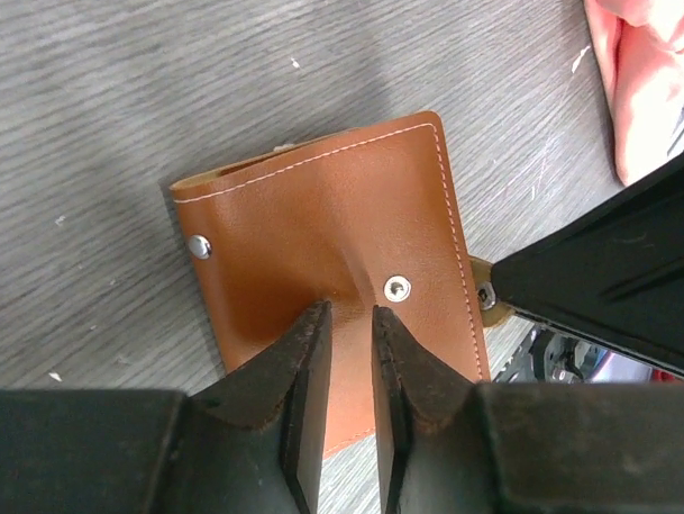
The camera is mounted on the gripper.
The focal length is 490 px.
Pick the farther one: point (459, 192) or the metal snap stud at pixel (397, 287). Tell me briefly.
=> point (459, 192)
Pick the farther one: the card holder at pixel (329, 231) or point (429, 42). Tell me briefly.
=> point (429, 42)
Pick the farther one: point (54, 263) or point (254, 90). Tell me briefly.
=> point (254, 90)
Pick the farther one: point (653, 128) or point (664, 74). Tell me briefly.
=> point (653, 128)
Where along the depth axis is point (482, 360), counting from the camera? Answer in cm. Tell me briefly.
=> Around 16.6 centimetres.
